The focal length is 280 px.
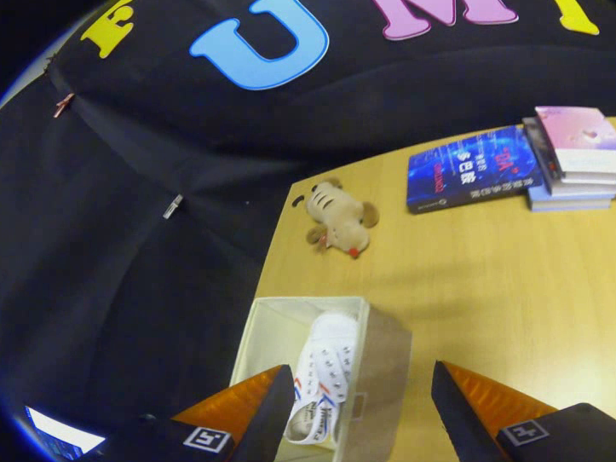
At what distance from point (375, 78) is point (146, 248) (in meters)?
0.897

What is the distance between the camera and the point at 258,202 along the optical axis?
1.053 metres

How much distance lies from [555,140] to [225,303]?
1.091 meters

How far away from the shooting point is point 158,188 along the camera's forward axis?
93.5cm

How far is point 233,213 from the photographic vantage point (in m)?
1.039

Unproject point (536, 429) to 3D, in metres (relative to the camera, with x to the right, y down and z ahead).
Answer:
(0.070, 0.073, 0.043)

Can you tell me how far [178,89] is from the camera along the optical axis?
0.689 metres

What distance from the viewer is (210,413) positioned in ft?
0.287

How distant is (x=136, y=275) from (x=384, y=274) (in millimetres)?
791

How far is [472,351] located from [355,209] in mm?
389

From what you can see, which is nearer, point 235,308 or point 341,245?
point 341,245

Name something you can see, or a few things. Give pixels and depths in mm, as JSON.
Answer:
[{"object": "stuffed toy", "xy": [339, 216], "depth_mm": 572}, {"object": "wooden table", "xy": [578, 300], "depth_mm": 241}]

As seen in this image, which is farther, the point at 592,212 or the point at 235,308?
the point at 235,308

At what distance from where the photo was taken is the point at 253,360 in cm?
37.7

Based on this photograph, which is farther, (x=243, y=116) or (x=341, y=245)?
(x=243, y=116)

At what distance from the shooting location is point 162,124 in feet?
2.668

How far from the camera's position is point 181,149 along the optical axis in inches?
36.23

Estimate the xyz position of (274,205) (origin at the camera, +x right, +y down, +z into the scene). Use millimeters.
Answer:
(-128, -110, 1057)
